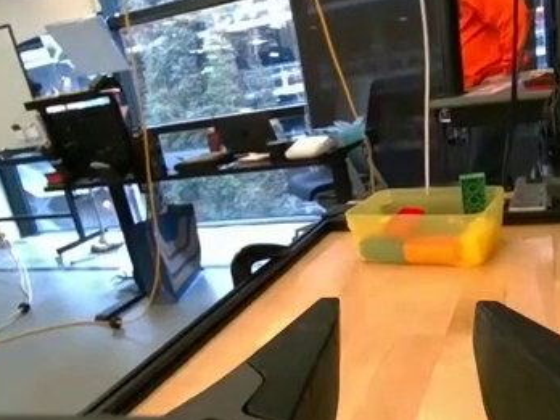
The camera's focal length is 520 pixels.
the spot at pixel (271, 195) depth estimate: 3.82 m.
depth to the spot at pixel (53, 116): 2.65 m.
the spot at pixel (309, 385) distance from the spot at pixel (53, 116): 2.83 m.
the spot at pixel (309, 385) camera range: 0.07 m.
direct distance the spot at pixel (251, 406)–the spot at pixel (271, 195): 3.76 m.
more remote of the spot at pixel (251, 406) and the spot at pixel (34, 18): The spot at pixel (34, 18).
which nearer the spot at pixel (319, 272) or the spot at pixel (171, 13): The spot at pixel (319, 272).
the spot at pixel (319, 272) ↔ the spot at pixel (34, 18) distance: 4.30 m.
